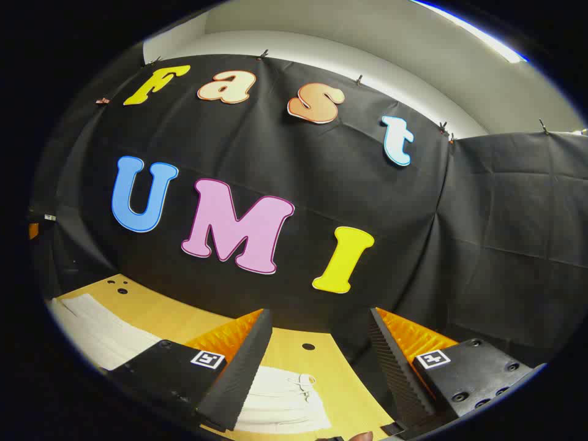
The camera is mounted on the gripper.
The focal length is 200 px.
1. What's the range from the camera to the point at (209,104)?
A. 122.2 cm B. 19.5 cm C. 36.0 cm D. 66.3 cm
C.
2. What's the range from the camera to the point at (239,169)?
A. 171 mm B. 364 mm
B.
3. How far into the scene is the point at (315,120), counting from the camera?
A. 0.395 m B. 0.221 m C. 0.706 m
A.
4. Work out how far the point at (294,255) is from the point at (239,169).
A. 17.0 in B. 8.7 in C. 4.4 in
B.
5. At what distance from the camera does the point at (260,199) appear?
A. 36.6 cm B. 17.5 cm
A.
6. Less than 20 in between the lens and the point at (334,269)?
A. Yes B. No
A.
